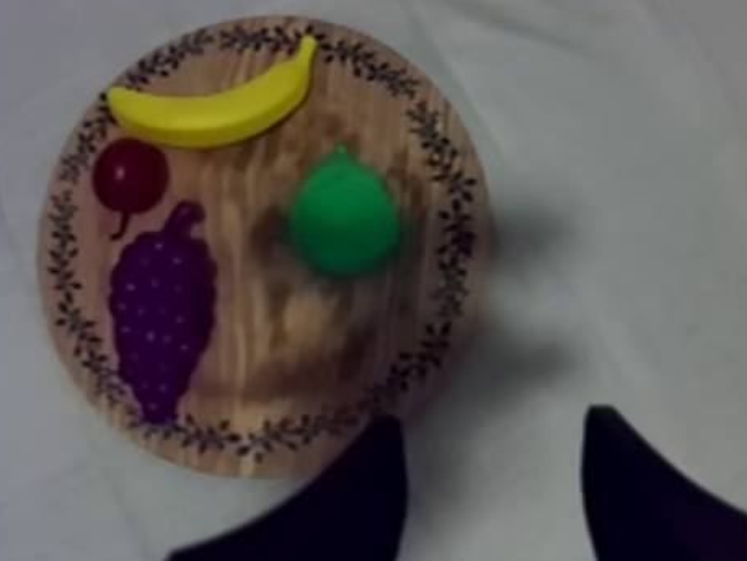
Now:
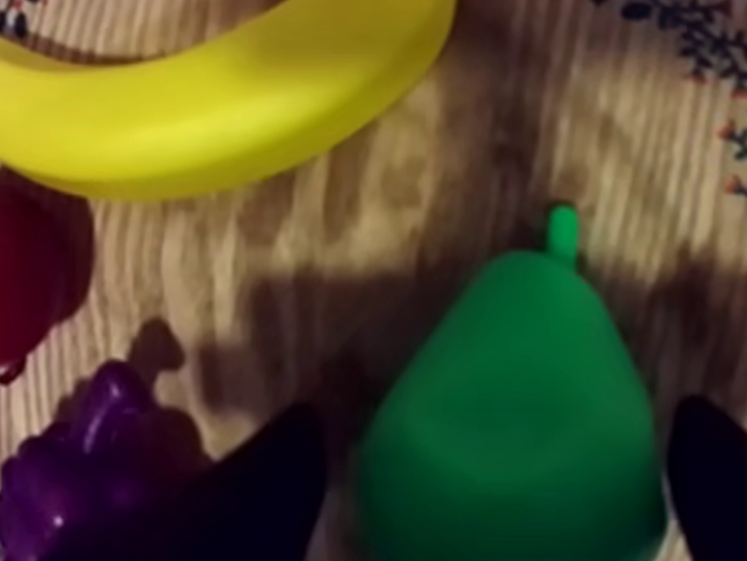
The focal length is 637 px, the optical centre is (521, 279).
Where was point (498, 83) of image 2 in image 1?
[325, 108]
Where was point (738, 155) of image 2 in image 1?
[411, 119]
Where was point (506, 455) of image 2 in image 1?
[323, 180]
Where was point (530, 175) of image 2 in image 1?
[337, 137]
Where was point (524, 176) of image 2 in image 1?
[335, 137]
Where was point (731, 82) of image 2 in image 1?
[407, 96]
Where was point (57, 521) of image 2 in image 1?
[159, 246]
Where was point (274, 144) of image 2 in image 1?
[253, 120]
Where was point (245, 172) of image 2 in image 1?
[241, 132]
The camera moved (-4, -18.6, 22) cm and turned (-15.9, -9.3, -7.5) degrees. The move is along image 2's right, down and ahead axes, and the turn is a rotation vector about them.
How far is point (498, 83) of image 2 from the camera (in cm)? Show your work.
Match in image 1: (325, 108)
Lens distortion: too large to triangulate
Estimated depth ~ 14.3 cm
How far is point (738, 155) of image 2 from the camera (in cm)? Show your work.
Match in image 1: (411, 119)
Lens distortion: too large to triangulate
Estimated depth ~ 14.5 cm
